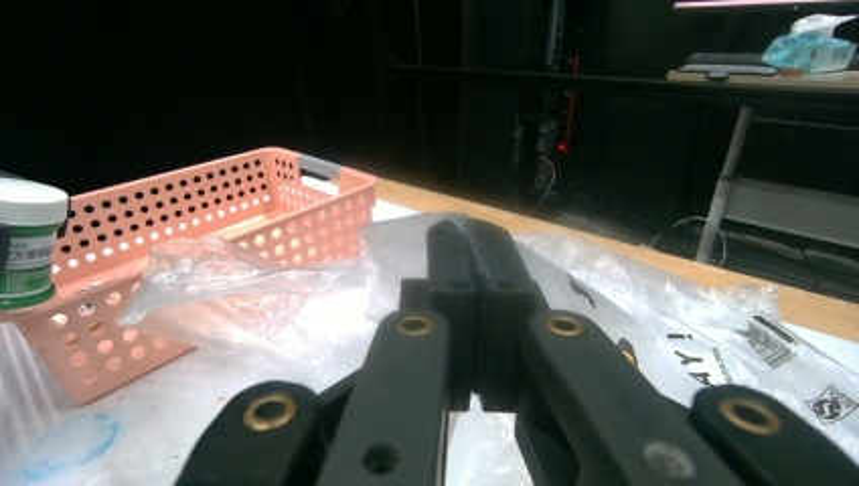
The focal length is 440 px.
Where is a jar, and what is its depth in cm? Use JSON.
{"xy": [29, 252], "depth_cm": 20.7}
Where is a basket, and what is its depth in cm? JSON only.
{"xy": [203, 207], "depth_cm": 50.7}
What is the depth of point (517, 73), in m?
1.139
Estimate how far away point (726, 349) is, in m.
0.301
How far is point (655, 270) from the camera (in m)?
0.398
